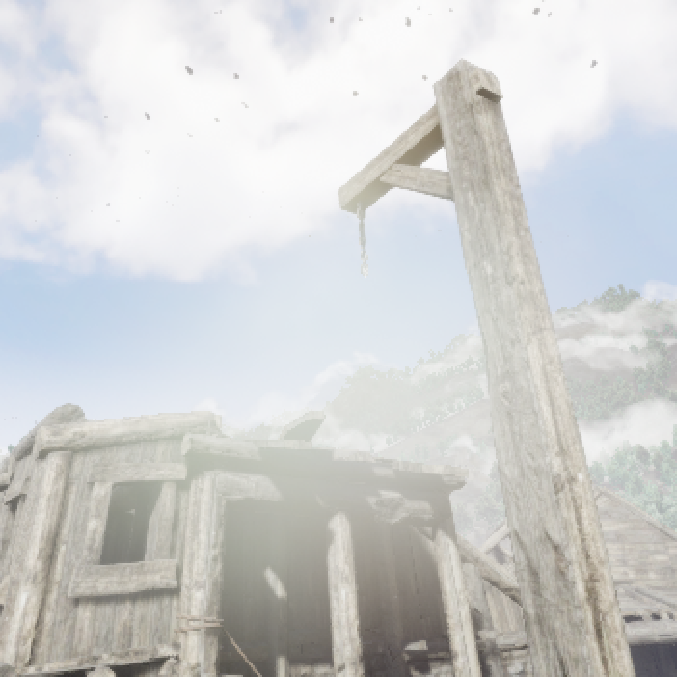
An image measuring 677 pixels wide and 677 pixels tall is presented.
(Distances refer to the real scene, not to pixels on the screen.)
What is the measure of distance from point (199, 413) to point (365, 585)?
534 cm

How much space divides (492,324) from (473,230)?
0.59 meters

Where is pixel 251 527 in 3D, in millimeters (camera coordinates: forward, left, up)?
(11650, 1574, -3264)

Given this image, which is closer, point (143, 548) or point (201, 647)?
point (201, 647)

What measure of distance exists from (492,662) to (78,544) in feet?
29.9

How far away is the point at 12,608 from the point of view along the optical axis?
7.50 m

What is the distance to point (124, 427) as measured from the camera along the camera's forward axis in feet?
28.9

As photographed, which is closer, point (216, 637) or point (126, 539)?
point (216, 637)

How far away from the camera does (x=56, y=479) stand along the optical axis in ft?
26.6

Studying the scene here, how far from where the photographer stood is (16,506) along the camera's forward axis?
919cm

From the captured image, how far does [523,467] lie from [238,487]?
6.84m

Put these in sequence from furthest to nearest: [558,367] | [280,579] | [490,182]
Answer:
1. [280,579]
2. [490,182]
3. [558,367]

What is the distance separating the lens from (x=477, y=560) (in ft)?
46.9

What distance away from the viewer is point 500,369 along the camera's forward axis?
3.21 metres

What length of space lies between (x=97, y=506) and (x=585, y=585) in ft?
23.0

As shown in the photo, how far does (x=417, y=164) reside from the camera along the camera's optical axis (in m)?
4.41

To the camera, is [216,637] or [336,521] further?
[336,521]

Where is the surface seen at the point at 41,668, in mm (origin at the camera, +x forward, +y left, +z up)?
(7412, 3323, -3587)

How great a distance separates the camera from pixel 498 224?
11.0ft

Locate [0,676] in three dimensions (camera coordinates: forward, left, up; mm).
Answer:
(6964, 3548, -3454)

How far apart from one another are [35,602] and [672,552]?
20906 mm

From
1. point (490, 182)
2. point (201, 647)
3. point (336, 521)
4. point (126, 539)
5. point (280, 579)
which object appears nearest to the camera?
point (490, 182)

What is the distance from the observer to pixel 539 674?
2817mm
